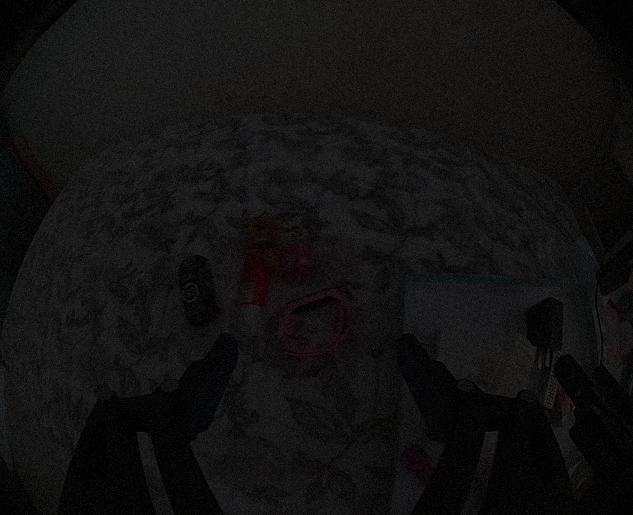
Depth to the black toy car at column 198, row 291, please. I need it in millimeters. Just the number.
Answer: 190
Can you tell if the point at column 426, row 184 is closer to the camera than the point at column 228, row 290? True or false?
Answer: False
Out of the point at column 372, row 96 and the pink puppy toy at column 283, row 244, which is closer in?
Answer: pink puppy toy at column 283, row 244
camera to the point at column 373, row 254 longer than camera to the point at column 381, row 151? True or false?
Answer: False
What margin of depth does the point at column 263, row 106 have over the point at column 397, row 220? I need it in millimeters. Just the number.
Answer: 150
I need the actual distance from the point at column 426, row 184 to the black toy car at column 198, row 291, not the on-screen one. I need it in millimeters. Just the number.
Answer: 283
